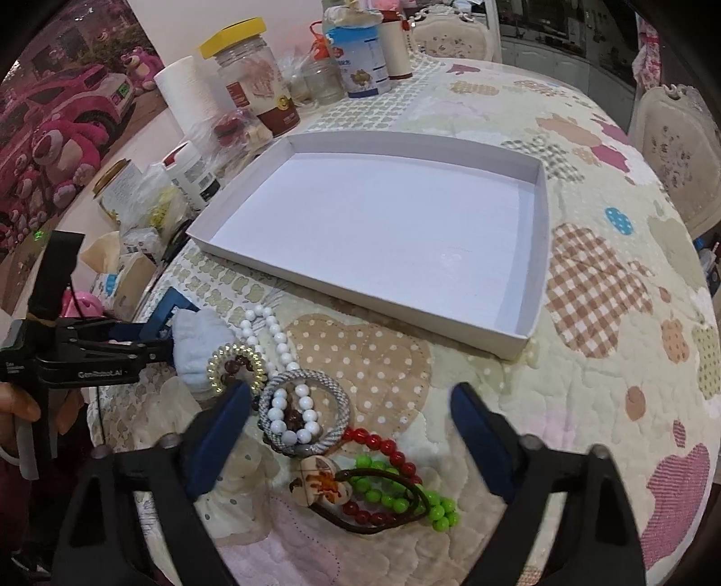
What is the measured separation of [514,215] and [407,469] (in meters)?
0.22

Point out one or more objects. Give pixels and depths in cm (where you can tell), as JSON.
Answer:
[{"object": "grey cord ring", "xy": [334, 397]}, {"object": "wooden charm", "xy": [325, 487], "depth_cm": 13.3}]

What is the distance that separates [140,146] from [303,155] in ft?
1.02

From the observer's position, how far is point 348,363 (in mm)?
185

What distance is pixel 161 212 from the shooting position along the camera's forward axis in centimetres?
32.5

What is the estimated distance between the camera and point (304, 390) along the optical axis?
17.7 centimetres

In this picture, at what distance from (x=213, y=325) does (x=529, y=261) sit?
0.25 meters

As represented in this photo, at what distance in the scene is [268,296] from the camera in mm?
234

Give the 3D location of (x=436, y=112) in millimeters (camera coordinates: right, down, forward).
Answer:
(144, -317, 347)

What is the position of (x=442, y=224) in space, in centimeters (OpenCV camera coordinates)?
(8.2, -7.2, 22.1)

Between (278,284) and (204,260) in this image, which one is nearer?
(278,284)

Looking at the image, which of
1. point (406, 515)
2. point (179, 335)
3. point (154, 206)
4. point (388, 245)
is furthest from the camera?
point (154, 206)

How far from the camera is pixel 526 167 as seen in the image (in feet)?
0.70

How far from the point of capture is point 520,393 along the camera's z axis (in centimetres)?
14.3

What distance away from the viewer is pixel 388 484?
0.446 feet

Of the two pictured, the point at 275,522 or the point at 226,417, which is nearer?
the point at 226,417

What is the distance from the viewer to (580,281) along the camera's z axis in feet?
0.53
